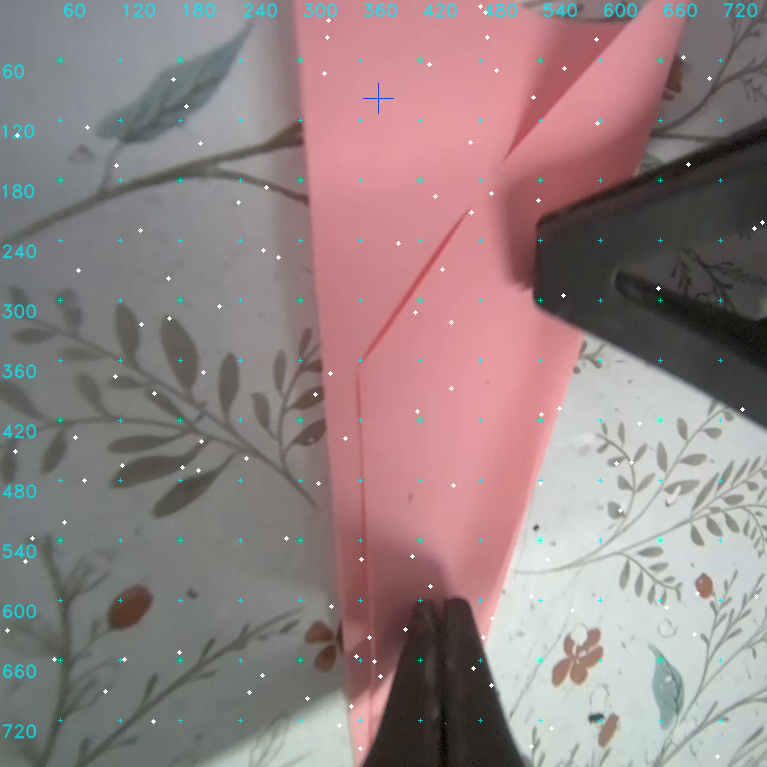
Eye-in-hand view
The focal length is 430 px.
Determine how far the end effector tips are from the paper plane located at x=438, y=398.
roughly 1.9 inches
